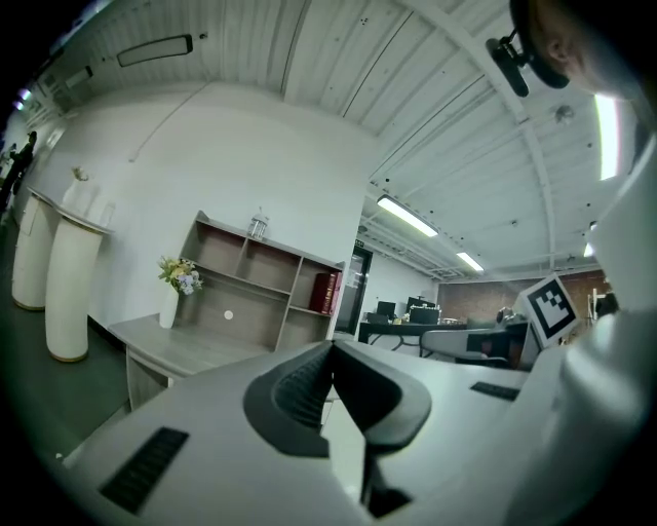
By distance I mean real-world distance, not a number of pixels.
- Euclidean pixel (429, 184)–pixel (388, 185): 0.61 meters
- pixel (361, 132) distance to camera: 1.37 meters
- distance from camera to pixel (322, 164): 1.12 meters
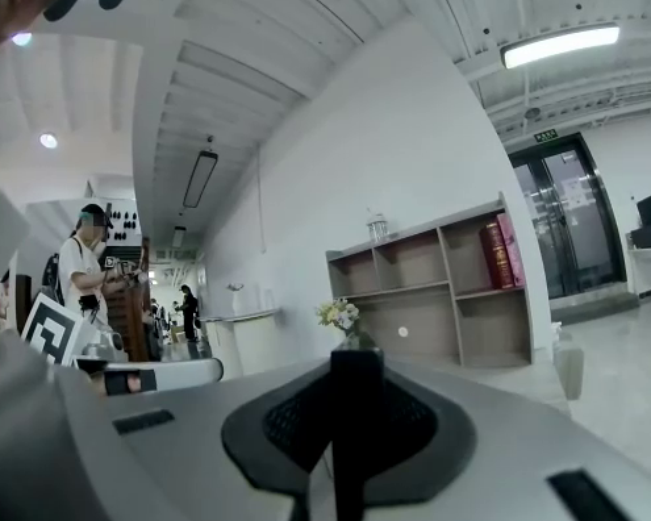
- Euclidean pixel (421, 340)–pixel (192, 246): 5.31 meters
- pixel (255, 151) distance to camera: 2.25 meters
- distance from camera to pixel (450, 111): 0.71 meters
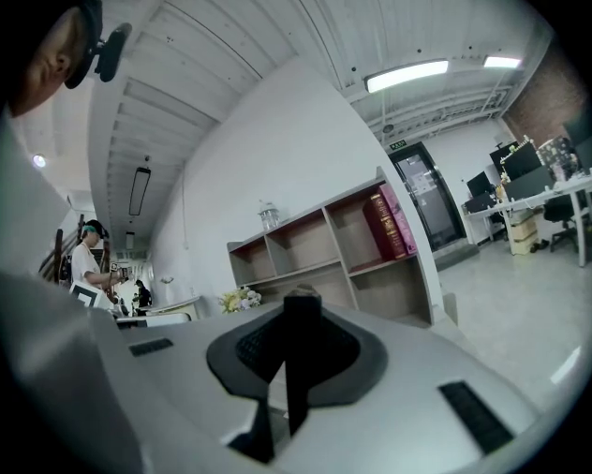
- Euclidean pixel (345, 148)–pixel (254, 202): 0.63 meters
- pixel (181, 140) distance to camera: 1.34 meters
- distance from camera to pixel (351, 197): 0.52 meters
